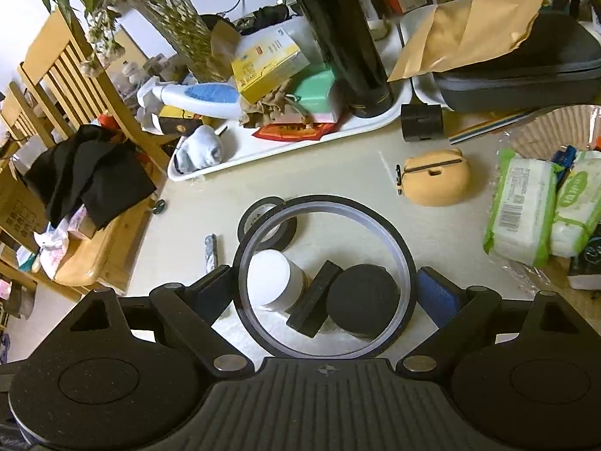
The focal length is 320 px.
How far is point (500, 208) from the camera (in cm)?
23.9
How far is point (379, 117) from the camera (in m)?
0.404
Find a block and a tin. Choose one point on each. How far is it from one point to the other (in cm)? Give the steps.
Block: pixel (315, 297), depth ≈ 26.2 cm
Tin: pixel (272, 278), depth ≈ 26.4 cm
Gap in the image plane ≈ 4.0 cm
Depth gap = 26.4 - 26.2 = 0.2 cm
Distance = √(gap in the image plane² + depth gap²) = √(4.0² + 0.2²) = 4.0 cm
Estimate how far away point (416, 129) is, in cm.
34.5
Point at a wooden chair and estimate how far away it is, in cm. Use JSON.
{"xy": [72, 84], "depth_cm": 66.9}
